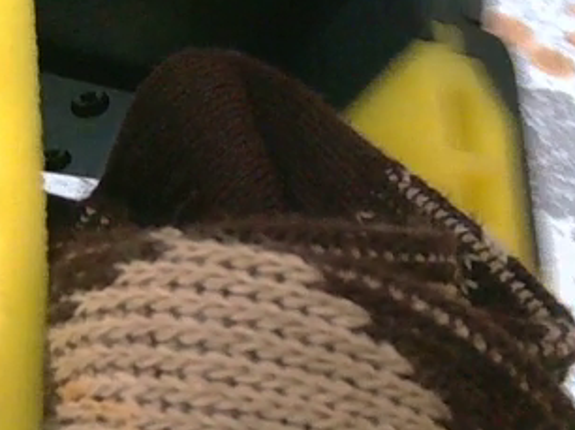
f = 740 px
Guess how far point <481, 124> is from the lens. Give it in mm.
108mm
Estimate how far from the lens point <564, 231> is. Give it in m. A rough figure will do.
0.41m
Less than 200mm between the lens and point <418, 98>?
yes
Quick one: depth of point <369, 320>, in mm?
48mm
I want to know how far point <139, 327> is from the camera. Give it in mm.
47mm
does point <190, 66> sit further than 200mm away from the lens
no
